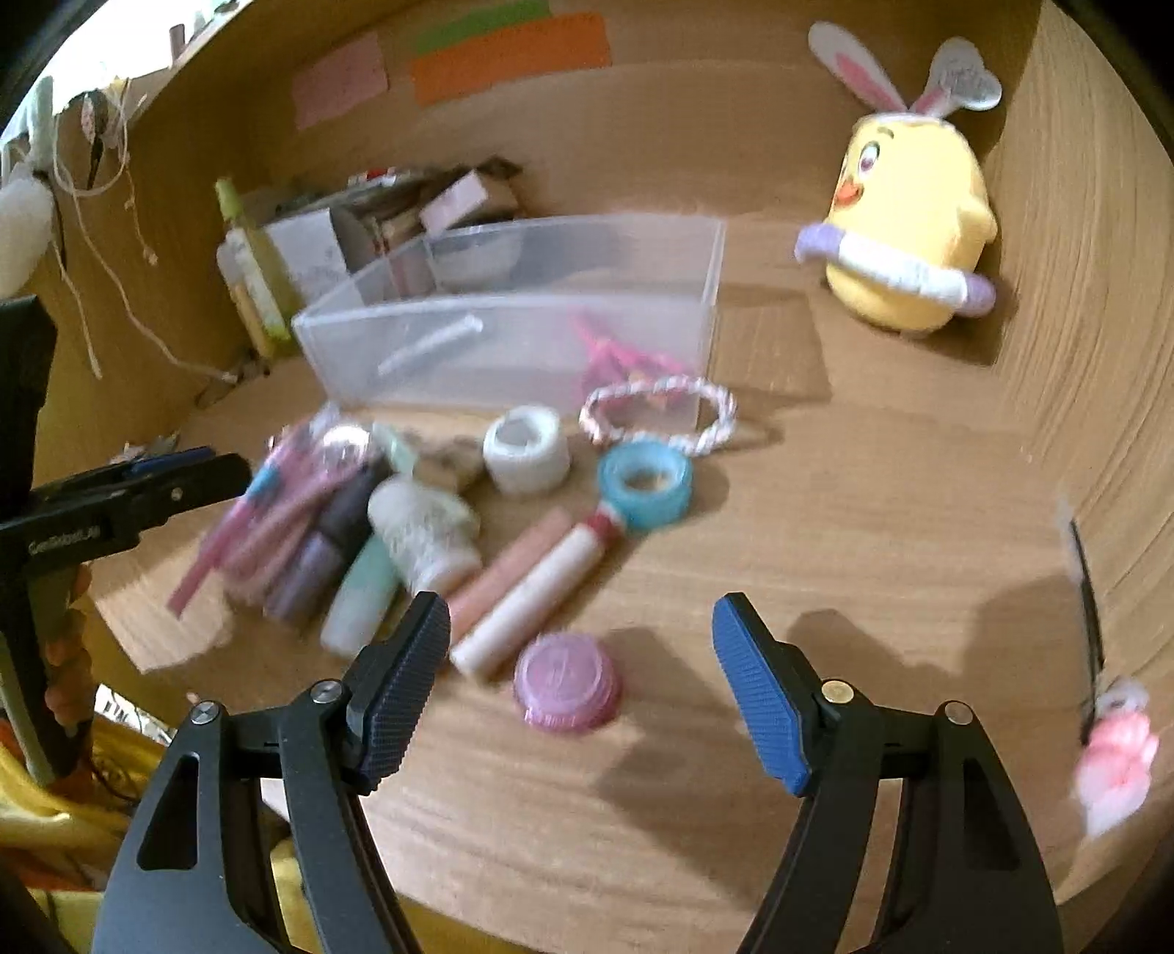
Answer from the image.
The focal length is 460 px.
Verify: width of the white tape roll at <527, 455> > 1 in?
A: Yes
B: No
A
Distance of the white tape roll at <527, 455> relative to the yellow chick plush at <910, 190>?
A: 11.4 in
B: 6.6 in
A
